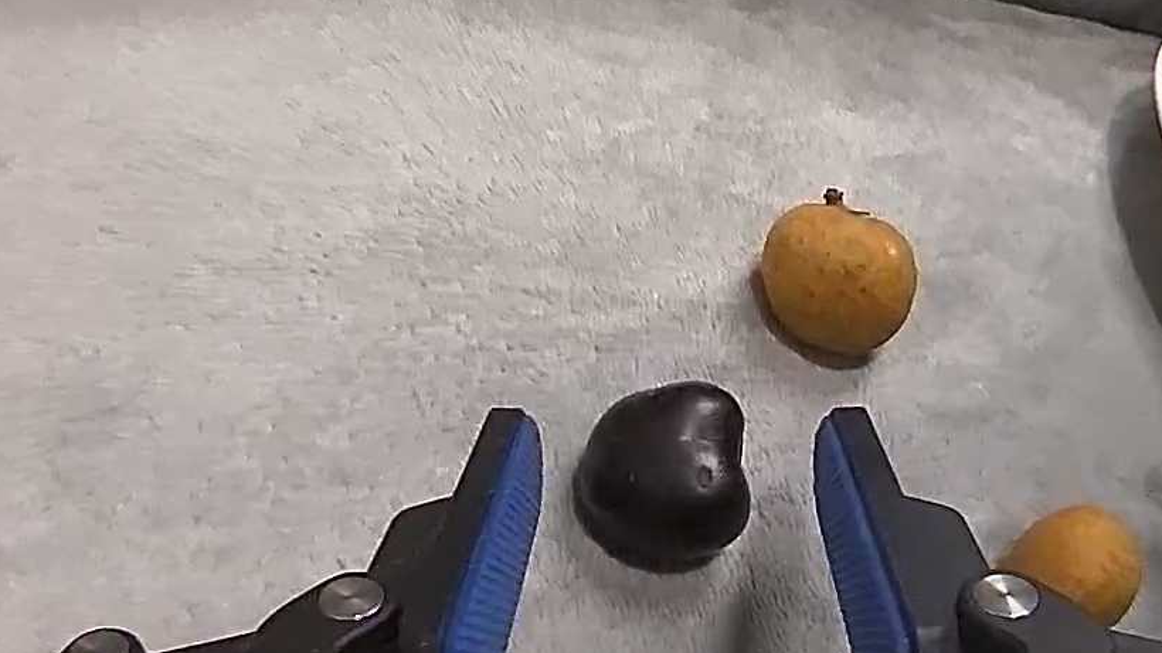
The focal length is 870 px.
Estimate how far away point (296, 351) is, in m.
0.13
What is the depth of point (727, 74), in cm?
20.8
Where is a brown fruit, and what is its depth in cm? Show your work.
Pixel: (838, 276)
Edges: (766, 235), (901, 325)
Size in the image = sqrt((901 - 766)**2 + (325 - 235)**2) = 162 px
Real size ~ 3.0 cm
Depth = focal length * real size / size in the image = 870 * 3.0 / 162 = 16.1 cm
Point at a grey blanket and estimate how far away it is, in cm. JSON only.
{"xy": [128, 146], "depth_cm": 14.3}
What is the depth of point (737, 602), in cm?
12.7
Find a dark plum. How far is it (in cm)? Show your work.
Pixel: (665, 492)
Edges: (572, 486), (745, 471)
Size in the image = sqrt((745 - 572)**2 + (486 - 471)**2) = 174 px
Real size ~ 2.6 cm
Depth = focal length * real size / size in the image = 870 * 2.6 / 174 = 13.0 cm
